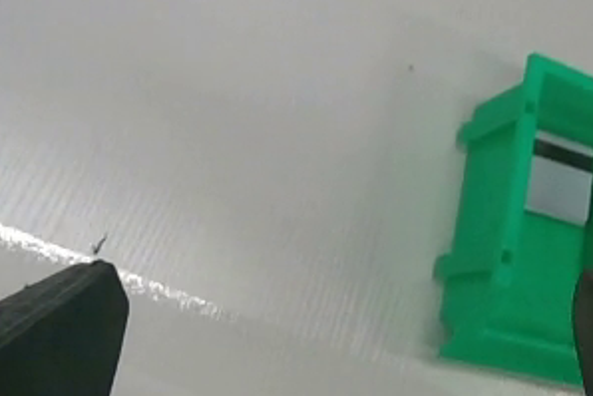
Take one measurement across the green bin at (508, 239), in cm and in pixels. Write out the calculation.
Physical span ~ 18.3 cm
Edge pixels: (536, 376), (587, 76)
Span in the image = sqrt((587 - 536)**2 + (376 - 76)**2) = 304 px
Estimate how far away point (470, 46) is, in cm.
53.4
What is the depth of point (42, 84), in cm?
42.1
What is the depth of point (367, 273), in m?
0.474
